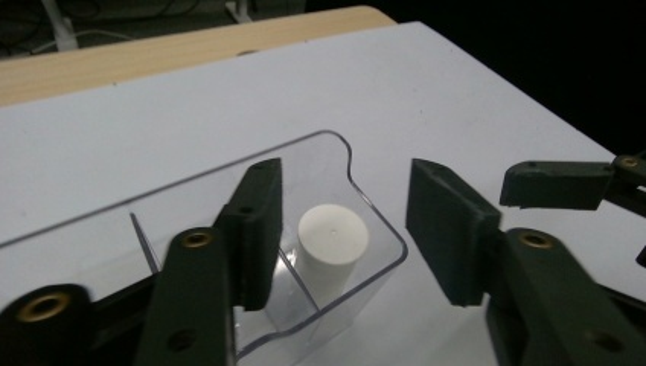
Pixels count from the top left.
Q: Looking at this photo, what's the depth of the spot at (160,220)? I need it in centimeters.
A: 12.0 cm
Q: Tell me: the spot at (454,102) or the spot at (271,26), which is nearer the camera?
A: the spot at (454,102)
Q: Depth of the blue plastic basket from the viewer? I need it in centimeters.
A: no blue plastic basket in view
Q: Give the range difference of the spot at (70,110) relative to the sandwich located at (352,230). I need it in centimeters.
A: not in frame
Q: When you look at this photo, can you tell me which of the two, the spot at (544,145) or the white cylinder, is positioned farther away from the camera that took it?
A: the spot at (544,145)
